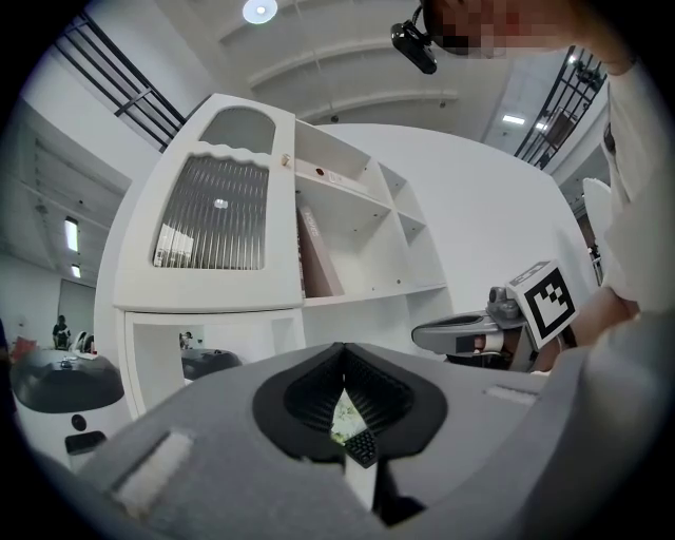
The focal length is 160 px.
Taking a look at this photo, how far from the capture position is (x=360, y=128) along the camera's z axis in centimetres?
144.9

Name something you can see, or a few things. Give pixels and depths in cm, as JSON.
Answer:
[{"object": "pinkish book", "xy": [316, 253], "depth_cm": 40.6}]

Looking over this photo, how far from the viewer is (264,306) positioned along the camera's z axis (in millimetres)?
229

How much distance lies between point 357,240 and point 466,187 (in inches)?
36.57

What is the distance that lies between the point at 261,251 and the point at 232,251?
47 mm

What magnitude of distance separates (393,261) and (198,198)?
1.938 feet

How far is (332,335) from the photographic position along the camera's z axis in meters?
0.90

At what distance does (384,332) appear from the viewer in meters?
0.85

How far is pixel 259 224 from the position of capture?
0.880 feet

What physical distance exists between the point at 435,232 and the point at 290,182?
782mm

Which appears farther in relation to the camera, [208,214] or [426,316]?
[426,316]

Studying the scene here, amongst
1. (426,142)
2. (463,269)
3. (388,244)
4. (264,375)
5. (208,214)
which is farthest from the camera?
(426,142)

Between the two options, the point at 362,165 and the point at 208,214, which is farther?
the point at 362,165

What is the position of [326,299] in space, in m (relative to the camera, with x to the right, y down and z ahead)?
(-0.025, 0.061, 0.309)

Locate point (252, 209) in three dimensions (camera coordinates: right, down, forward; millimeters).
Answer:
(-163, -111, 269)

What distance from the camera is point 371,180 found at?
0.67 metres

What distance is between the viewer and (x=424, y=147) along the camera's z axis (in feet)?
3.65

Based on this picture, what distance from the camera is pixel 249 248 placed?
0.25 meters
